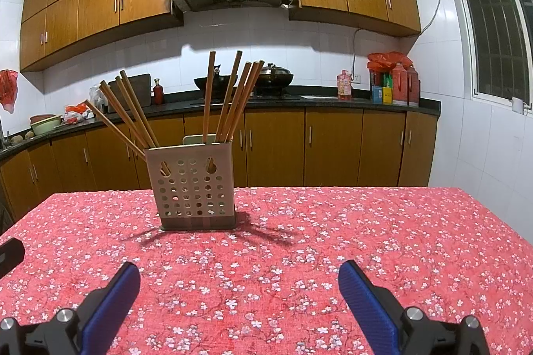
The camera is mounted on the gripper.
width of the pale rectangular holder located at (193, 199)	12.8 cm
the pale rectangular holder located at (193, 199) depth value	36.8 cm
